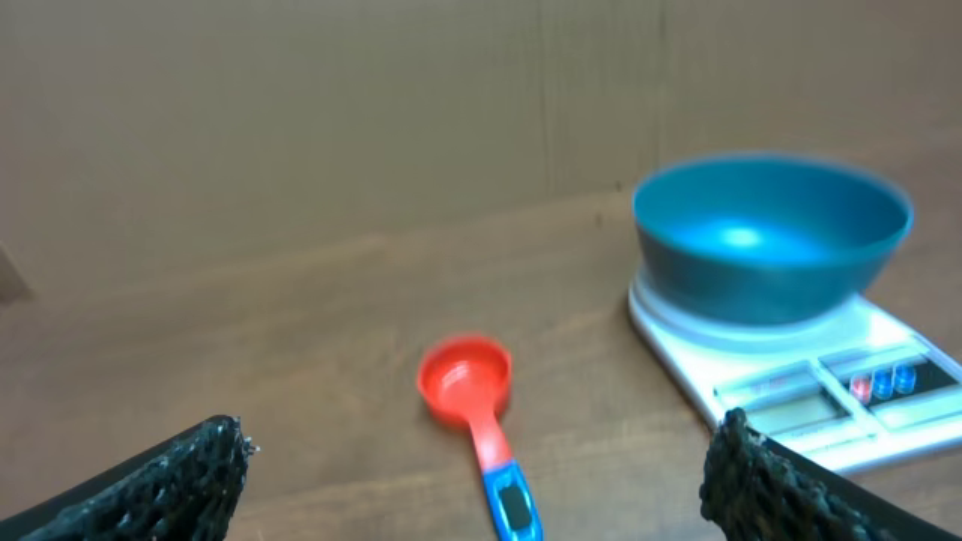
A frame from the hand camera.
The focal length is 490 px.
**If someone looks at a mirrored copy of this photo, which side, left or right, should they search for the blue bowl @ (x=773, y=230)?**
left

**I want a half-size crop that includes the blue bowl @ (x=773, y=230). Which half do I discard, left or right?**
left

